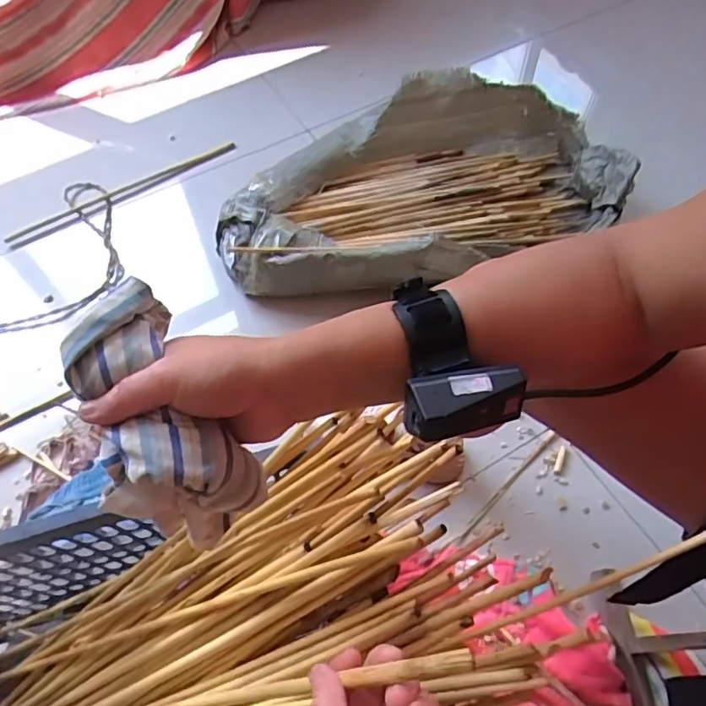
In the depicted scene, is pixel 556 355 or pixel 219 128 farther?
pixel 219 128

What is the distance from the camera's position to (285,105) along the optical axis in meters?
1.242

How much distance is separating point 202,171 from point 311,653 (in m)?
1.044

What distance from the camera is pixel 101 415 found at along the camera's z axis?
0.314 metres

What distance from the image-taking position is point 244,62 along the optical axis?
1.313 m

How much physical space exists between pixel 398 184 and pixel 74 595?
0.829m

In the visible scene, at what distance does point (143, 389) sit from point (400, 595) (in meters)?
0.258

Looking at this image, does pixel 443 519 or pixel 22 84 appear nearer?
pixel 443 519

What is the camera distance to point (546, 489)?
814mm

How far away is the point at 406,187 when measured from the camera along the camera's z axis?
1.039 meters

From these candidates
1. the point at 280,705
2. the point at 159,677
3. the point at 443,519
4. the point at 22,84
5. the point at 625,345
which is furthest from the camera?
the point at 22,84

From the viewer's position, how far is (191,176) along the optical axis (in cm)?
122.4

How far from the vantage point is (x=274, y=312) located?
38.55 inches

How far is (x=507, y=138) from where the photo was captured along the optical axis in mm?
1147

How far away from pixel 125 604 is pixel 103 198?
830 mm

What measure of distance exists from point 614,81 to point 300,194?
870 mm

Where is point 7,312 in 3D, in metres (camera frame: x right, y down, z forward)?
(-0.752, -0.089, 1.208)

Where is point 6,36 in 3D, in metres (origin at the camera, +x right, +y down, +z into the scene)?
(-0.761, -0.695, 1.219)

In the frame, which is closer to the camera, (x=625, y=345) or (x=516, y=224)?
(x=625, y=345)

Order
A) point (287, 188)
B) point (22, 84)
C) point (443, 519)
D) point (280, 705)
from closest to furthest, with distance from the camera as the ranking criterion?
point (280, 705) < point (443, 519) < point (287, 188) < point (22, 84)

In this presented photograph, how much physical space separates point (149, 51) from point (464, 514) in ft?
4.024

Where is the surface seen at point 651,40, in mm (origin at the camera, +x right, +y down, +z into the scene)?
(677, -707, 1259)

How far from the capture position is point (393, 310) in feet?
1.090
